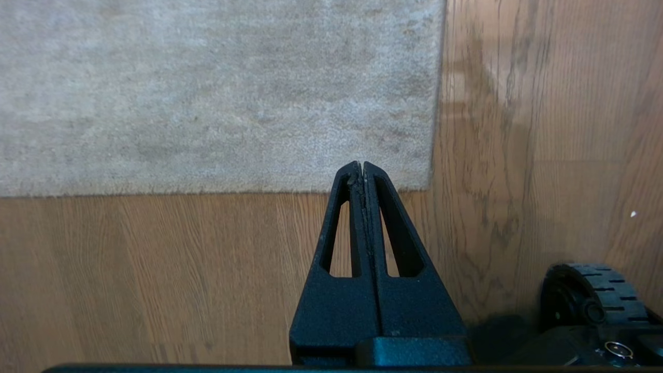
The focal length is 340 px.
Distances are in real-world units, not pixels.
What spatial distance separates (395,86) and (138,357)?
26.43 inches

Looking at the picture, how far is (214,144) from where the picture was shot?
1.628 ft

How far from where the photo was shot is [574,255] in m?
0.53

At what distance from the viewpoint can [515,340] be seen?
0.46 metres

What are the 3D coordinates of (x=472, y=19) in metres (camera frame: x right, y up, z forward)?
(0.187, 0.232, 0.441)

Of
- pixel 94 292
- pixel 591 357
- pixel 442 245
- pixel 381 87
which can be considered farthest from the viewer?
pixel 94 292

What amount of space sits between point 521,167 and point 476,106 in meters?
0.12

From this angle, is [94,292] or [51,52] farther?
[94,292]

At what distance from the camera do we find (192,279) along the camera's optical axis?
1.901 ft

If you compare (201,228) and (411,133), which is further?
(201,228)

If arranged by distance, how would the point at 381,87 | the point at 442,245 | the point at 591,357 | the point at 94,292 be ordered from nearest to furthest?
the point at 591,357 < the point at 381,87 < the point at 442,245 < the point at 94,292

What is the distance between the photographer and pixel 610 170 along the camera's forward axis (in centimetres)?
48.9

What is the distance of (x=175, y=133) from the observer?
49.6 centimetres

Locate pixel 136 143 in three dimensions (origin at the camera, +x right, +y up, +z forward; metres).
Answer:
(-0.297, 0.076, 0.504)

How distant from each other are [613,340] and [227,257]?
0.52 meters

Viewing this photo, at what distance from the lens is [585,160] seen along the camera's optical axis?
487mm

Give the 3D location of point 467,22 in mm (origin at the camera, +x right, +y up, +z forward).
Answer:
(181, 229, 442)

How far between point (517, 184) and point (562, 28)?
218mm

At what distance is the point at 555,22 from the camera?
0.44 metres

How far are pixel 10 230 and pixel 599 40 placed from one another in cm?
96.6

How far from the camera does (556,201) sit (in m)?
0.51

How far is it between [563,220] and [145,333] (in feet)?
2.45

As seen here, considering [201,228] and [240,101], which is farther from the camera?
[201,228]
